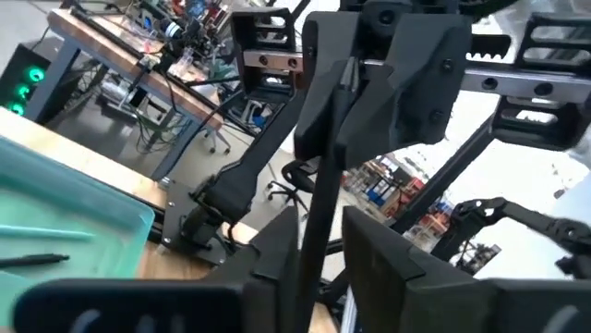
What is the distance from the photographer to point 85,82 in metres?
2.116

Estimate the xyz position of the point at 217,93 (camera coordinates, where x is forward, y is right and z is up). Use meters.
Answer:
(1.693, -0.453, 0.427)

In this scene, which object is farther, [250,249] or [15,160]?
[15,160]

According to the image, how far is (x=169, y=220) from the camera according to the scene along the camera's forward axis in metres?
0.523

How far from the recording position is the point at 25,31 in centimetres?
229.7

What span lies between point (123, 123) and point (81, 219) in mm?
2262

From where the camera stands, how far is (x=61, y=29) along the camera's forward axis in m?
1.151

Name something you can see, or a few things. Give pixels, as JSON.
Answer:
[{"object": "thin dark stick", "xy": [322, 198]}]

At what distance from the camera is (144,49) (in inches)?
55.24

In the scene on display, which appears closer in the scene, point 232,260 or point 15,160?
point 232,260

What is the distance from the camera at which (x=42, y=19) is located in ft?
8.504

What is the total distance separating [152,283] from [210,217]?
498 mm

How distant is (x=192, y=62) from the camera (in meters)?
1.791

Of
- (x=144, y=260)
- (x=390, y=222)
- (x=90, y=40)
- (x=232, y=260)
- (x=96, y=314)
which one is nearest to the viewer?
(x=96, y=314)

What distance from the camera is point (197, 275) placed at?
497 millimetres

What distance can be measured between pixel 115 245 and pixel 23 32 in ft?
9.350

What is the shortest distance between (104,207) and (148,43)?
133.1 centimetres

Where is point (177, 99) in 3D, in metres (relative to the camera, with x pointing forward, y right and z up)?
(1.353, -0.543, 0.317)
